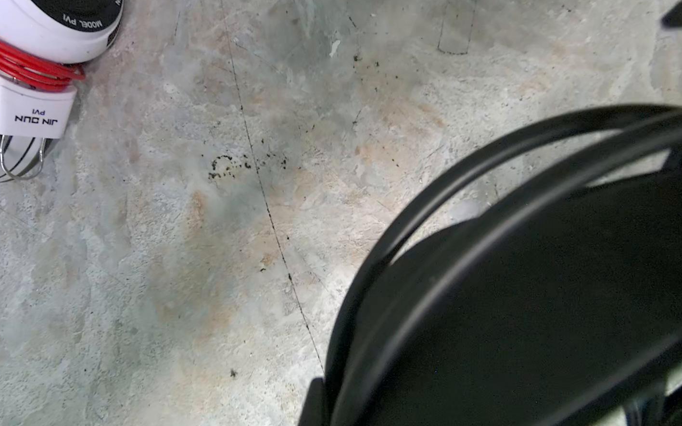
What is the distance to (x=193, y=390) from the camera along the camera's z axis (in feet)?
0.745

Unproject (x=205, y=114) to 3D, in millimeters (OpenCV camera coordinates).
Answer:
(-96, -65, 225)

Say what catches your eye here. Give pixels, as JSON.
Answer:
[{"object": "black cord", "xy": [452, 192]}]

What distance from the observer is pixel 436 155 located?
0.210 metres

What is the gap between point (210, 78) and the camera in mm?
225

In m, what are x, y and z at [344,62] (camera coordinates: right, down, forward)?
(0.002, -0.094, 0.216)

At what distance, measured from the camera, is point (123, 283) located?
0.761 feet

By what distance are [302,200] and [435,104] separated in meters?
0.105

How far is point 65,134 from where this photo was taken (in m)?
0.236

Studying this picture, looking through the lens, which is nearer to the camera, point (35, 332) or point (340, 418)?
point (340, 418)

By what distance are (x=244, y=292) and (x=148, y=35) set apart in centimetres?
18.6

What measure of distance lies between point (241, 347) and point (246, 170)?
0.114 m

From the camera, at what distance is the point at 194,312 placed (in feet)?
0.744

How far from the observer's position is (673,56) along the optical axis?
196mm

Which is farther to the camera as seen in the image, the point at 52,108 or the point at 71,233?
the point at 71,233

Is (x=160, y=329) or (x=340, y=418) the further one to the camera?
(x=160, y=329)

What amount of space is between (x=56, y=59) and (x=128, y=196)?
8.8 centimetres

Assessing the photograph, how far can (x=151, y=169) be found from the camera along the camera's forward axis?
0.230 meters
